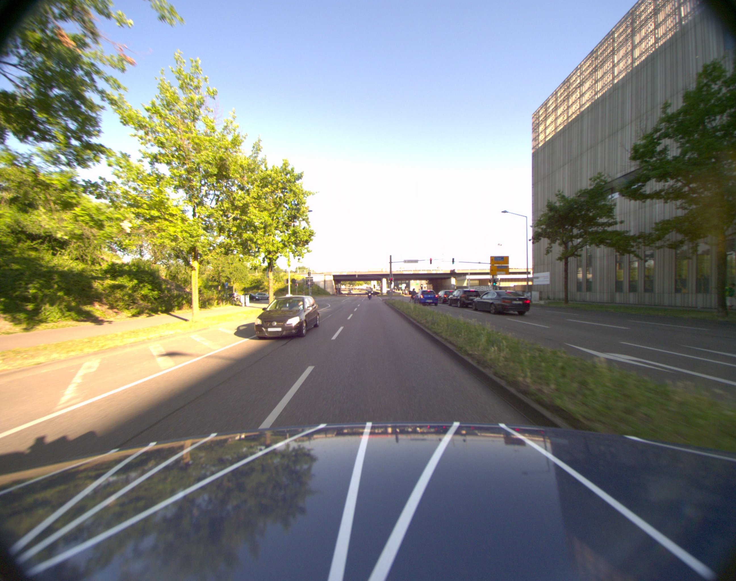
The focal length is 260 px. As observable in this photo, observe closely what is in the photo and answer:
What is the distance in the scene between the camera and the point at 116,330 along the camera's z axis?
11.4 meters

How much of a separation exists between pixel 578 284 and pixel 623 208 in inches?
352

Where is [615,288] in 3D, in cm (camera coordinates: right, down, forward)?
(2412, -53, 2535)

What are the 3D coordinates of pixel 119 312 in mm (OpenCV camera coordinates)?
(-15027, 1140, 15531)

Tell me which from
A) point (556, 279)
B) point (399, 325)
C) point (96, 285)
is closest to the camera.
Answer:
point (399, 325)

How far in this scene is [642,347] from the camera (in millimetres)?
7110

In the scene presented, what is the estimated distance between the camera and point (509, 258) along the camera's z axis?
114 feet

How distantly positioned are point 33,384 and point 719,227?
25438 mm

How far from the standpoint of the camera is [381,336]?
30.4ft

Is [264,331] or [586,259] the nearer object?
[264,331]

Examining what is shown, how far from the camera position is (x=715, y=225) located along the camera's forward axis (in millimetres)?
12424

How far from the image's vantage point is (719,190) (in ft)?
40.8

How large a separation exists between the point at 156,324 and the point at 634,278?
3722 centimetres

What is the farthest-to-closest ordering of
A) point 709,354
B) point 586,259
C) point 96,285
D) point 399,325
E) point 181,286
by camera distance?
point 586,259
point 181,286
point 96,285
point 399,325
point 709,354

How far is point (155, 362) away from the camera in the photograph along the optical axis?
6611mm

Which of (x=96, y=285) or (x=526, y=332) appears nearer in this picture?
(x=526, y=332)

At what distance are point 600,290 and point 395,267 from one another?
5204 centimetres

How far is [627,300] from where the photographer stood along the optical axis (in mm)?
24233

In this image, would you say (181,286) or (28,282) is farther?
(181,286)

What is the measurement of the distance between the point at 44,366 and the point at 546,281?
43368 mm

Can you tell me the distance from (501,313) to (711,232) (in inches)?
417

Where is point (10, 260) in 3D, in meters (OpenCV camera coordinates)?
(-19.00, -1.75, 13.66)

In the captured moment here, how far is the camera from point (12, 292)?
1200 centimetres
